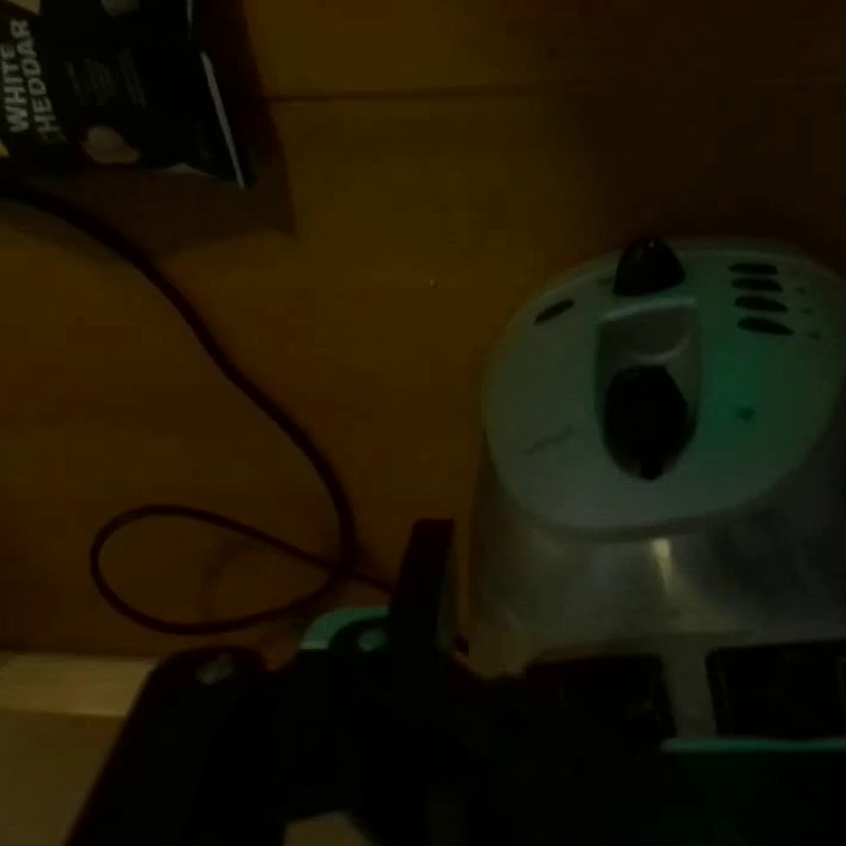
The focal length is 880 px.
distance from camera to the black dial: 29.2 cm.
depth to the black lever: 22.1 cm.
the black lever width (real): 2.3 cm.
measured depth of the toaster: 24.5 cm.
